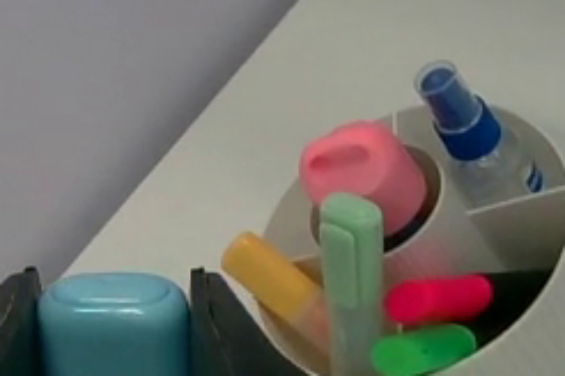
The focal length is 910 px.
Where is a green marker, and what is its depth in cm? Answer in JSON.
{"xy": [423, 351], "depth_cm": 32.8}
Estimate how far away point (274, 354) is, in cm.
10.6
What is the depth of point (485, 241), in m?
0.369
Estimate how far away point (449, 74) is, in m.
0.345
